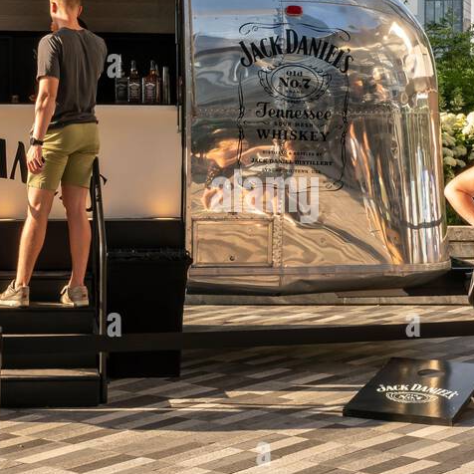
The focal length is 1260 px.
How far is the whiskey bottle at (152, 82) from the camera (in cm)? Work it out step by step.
Opposite edges: (151, 61), (151, 104)
Actual span ≈ 39.1 cm
Span in the image = 104 - 61 = 43 px
Depth = focal length · actual span / span in the image = 1260 · 39.1 / 43 = 1145.7 cm
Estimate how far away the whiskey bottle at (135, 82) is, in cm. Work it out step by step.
Opposite edges: (134, 61), (134, 104)
Actual span ≈ 39.0 cm
Span in the image = 104 - 61 = 43 px
Depth = focal length · actual span / span in the image = 1260 · 39.0 / 43 = 1142.8 cm
